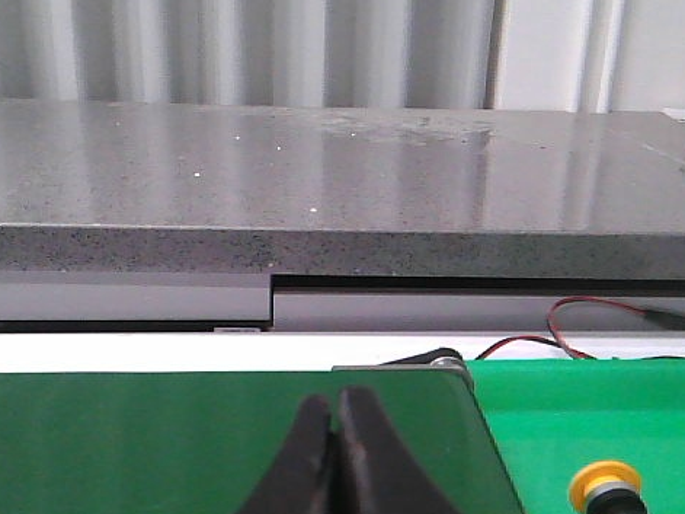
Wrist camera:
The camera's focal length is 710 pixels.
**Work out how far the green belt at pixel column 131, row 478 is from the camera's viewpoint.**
31.5 cm

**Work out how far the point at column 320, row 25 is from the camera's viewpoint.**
114.2 cm

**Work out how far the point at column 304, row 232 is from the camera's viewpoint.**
55.9 cm

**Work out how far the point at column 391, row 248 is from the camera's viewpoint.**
56.7 cm

